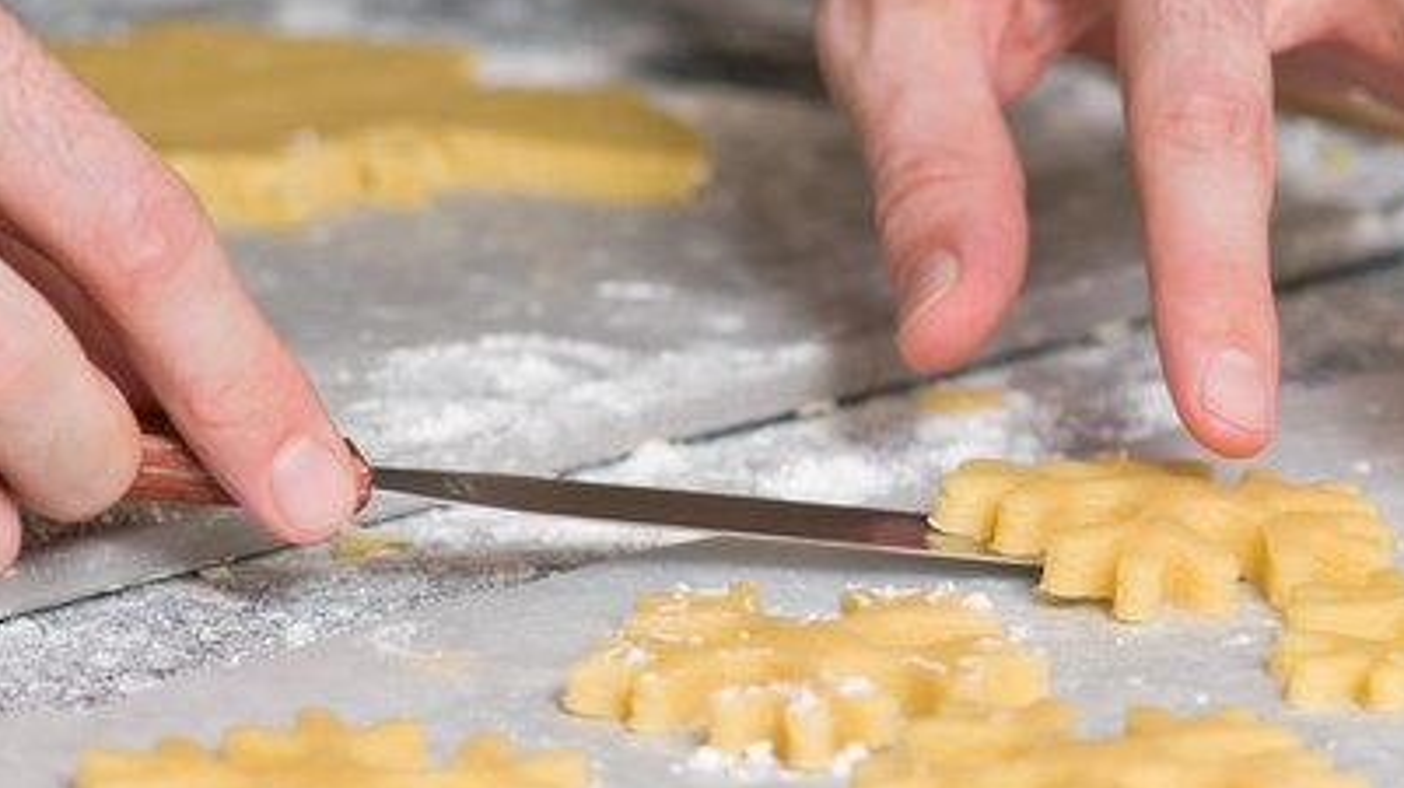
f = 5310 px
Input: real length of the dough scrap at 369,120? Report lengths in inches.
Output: 5.2 inches
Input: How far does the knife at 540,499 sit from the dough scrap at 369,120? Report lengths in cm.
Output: 24.5 centimetres
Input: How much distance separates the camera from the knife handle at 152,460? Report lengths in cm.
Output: 82.1 centimetres
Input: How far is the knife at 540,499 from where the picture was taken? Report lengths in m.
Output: 0.832 metres
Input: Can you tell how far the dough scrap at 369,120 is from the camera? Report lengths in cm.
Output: 105.9 centimetres
